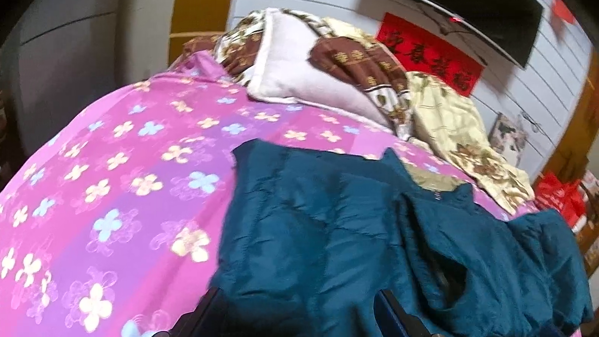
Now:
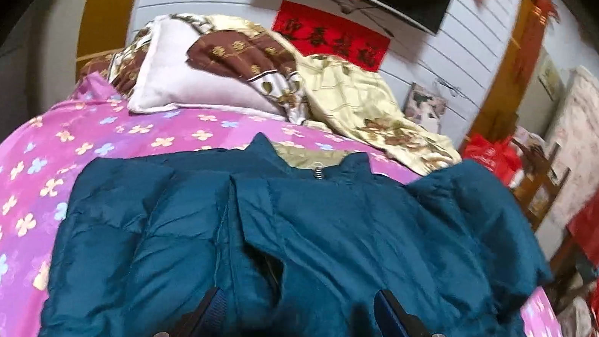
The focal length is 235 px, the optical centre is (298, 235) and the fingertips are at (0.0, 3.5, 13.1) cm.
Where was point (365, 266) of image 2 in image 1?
[491, 283]
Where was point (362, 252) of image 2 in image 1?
[489, 272]
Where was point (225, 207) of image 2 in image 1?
[395, 215]
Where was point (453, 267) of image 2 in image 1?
[532, 293]
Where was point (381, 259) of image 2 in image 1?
[497, 278]
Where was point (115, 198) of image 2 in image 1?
[303, 186]
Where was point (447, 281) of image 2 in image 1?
[527, 303]
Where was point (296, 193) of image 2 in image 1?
[448, 215]
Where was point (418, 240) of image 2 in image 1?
[515, 268]
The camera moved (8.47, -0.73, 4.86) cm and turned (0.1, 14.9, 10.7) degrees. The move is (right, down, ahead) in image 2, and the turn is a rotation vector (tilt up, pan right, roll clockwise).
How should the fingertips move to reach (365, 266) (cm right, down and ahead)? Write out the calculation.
Match in image 1: (491, 283)
Lens distortion: too large to triangulate
Depth by eye ≈ 14.2 cm
Right of the camera = (x - centre x) * depth / focal length = (365 - 298) * 14.2 / 235 = 4.0 cm
Down from the camera = (y - centre y) * depth / focal length = (266 - 235) * 14.2 / 235 = 1.9 cm
Offset = (right, down, depth) - fingertips = (4.0, 1.9, 14.2) - (0.0, 3.5, 13.1) = (4.0, -1.6, 1.1) cm
Between the fingers? maybe
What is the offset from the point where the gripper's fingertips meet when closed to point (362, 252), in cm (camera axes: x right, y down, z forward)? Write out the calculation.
Match in image 1: (489, 272)
Lens distortion: too large to triangulate
Depth by eye ≈ 14.9 cm
Right of the camera = (x - centre x) * depth / focal length = (362 - 298) * 14.9 / 235 = 4.1 cm
Down from the camera = (y - centre y) * depth / focal length = (252 - 235) * 14.9 / 235 = 1.1 cm
Offset = (right, down, depth) - fingertips = (4.1, 1.1, 14.9) - (0.0, 3.5, 13.1) = (4.1, -2.4, 1.8) cm
Between the fingers? no
